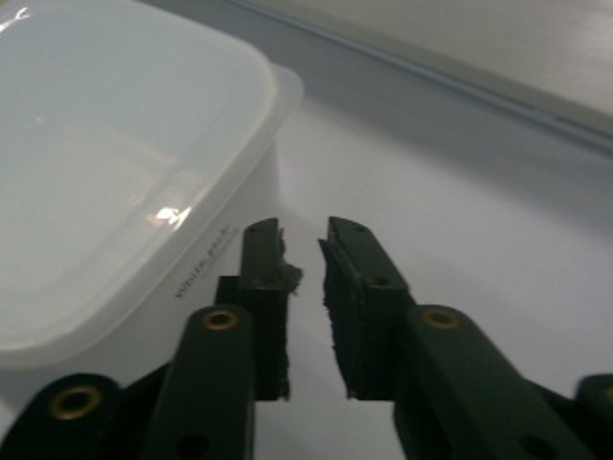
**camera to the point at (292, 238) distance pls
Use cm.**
16.9 cm

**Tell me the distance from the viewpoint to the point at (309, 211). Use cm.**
17.5 cm

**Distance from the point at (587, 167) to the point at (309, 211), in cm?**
11.6 cm

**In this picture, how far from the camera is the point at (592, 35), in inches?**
7.8 in

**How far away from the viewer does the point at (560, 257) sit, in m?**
0.163 m

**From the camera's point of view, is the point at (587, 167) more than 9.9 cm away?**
yes

